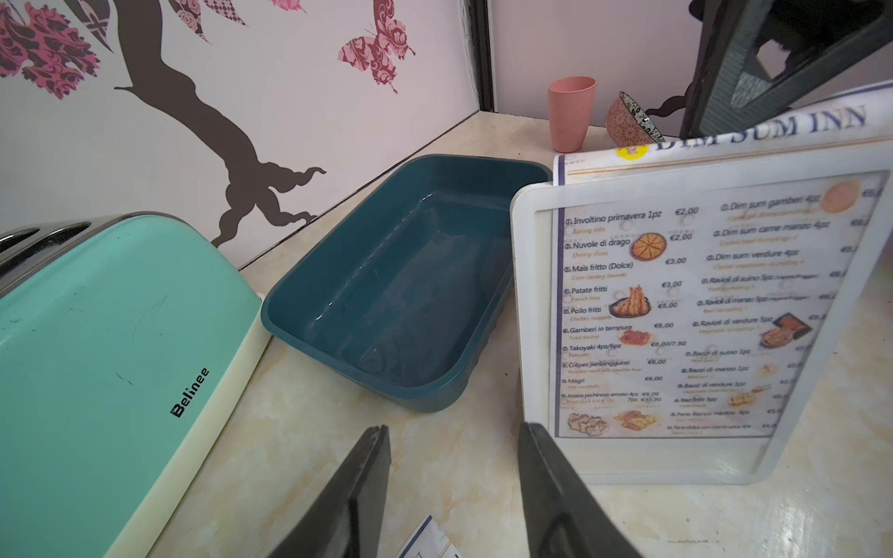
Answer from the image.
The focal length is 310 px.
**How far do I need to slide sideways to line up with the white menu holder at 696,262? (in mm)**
right: 117

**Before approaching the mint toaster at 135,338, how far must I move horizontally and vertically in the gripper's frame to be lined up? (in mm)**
left: 257 / down: 75

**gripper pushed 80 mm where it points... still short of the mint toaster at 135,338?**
yes

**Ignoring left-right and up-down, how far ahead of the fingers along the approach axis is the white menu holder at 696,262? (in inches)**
2.8

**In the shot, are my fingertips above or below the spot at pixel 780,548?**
above

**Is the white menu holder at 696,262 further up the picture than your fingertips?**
yes

